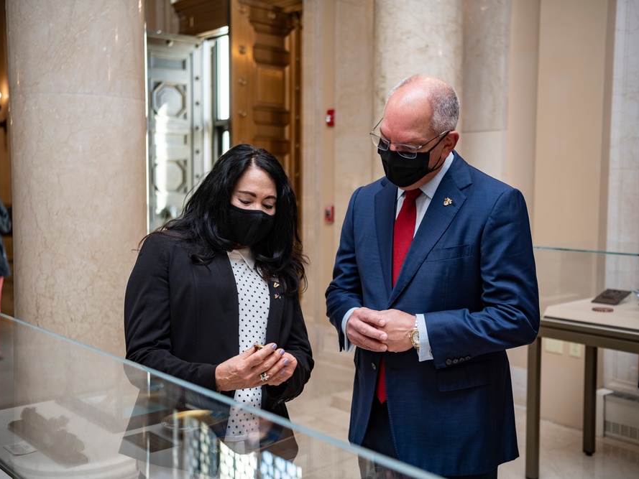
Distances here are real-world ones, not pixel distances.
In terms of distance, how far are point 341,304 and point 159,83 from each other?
641cm

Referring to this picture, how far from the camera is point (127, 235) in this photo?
12.2 ft

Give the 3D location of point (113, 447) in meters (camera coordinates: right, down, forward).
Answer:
(-0.50, 0.50, 1.67)

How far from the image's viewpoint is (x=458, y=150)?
528 cm

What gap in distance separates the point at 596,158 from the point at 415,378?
3.12 meters

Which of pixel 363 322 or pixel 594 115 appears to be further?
pixel 594 115

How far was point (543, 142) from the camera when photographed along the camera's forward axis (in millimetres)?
4917

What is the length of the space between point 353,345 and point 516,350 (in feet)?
10.9

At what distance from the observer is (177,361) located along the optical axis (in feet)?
6.71

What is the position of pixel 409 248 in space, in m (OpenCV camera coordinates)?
(0.28, 0.03, 2.15)

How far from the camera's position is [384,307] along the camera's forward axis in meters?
2.18

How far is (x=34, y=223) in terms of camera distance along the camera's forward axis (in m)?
3.56

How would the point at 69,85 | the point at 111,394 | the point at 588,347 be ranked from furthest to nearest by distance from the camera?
the point at 588,347, the point at 69,85, the point at 111,394

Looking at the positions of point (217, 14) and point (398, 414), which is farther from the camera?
point (217, 14)

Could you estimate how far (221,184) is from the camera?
2210 mm

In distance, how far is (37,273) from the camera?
358 cm

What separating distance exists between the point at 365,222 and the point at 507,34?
3421 millimetres

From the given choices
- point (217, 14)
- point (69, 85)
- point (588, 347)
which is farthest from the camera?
point (217, 14)

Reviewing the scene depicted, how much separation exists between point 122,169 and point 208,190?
1582mm

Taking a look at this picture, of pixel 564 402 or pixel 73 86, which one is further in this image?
pixel 564 402

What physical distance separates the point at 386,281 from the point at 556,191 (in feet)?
10.1

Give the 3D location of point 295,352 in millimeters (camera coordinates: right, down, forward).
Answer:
(-78, 376, 2276)

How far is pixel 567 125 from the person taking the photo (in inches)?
188
